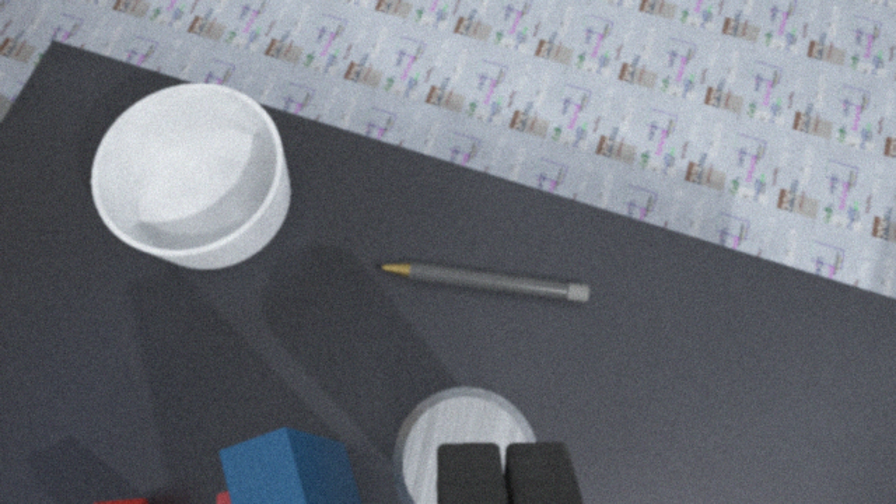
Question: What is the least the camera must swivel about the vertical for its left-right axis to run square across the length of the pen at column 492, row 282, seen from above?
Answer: approximately 81°

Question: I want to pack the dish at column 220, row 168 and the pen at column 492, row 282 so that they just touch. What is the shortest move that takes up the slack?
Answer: approximately 6.4 centimeters

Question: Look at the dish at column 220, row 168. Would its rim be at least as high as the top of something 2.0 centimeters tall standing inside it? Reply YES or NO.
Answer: YES

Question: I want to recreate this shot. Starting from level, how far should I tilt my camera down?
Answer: approximately 71°

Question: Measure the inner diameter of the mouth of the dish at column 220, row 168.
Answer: approximately 10.1 centimeters

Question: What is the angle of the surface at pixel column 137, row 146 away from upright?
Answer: approximately 8°

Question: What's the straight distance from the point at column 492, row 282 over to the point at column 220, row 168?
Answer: approximately 18.5 centimeters

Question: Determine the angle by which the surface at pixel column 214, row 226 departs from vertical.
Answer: approximately 90°

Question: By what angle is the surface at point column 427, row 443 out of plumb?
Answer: approximately 90°

